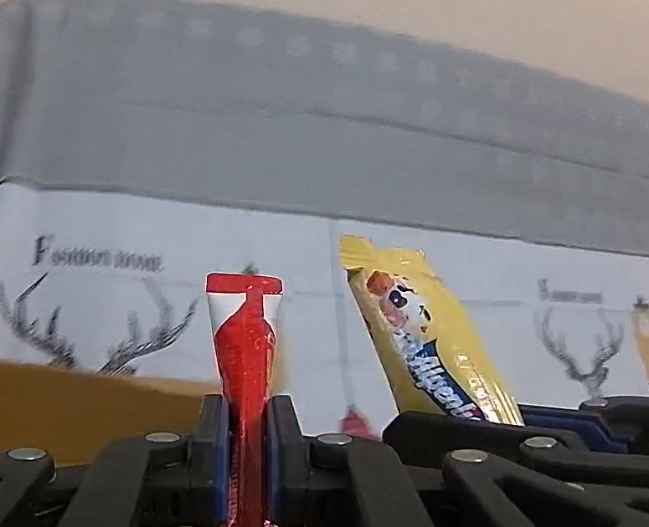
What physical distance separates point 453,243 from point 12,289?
19.92 inches

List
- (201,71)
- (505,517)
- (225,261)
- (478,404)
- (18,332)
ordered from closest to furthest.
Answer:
(505,517), (478,404), (18,332), (225,261), (201,71)

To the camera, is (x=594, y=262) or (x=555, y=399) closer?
(x=555, y=399)

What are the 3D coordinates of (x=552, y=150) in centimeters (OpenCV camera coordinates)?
(33.4, -16.3, 85.8)

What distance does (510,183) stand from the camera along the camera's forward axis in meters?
0.82

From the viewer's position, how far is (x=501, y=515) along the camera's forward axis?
7.9 cm

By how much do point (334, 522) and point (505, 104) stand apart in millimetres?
827

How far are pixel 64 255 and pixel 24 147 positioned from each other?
0.425ft

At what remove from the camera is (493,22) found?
91.8 centimetres

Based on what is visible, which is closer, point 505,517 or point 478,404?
point 505,517

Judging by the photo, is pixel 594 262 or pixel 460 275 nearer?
pixel 460 275

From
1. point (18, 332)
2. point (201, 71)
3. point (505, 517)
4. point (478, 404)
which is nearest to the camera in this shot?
point (505, 517)

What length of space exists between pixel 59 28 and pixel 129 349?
39.0 centimetres

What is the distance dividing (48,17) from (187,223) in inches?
12.23

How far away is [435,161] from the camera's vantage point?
78.0 cm

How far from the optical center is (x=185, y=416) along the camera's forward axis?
1.526 feet

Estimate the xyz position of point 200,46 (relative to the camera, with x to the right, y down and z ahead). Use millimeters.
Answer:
(-143, -259, 702)

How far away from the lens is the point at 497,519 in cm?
7.8

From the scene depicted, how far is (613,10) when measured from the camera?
3.153ft

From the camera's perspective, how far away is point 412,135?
0.78 m

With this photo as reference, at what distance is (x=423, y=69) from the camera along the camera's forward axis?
2.633ft

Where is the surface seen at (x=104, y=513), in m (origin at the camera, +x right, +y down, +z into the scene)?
(-0.029, 0.034, 0.075)

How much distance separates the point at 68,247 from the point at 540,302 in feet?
1.90
